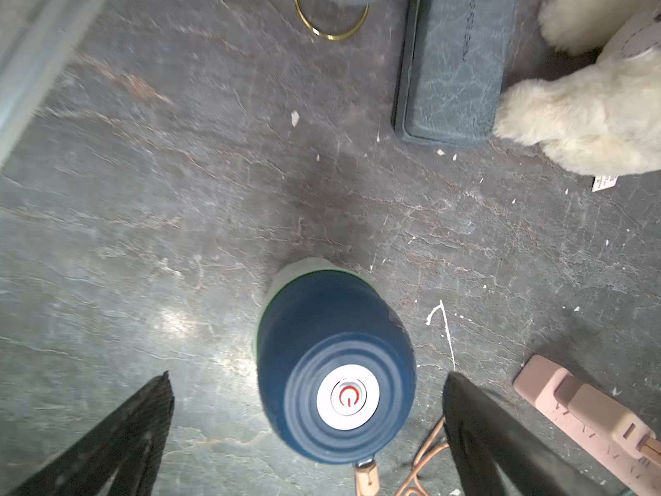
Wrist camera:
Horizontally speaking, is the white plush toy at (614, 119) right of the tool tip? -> Yes.
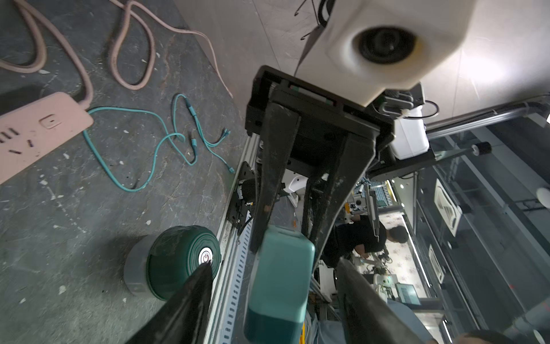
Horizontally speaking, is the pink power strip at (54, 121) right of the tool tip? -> No.
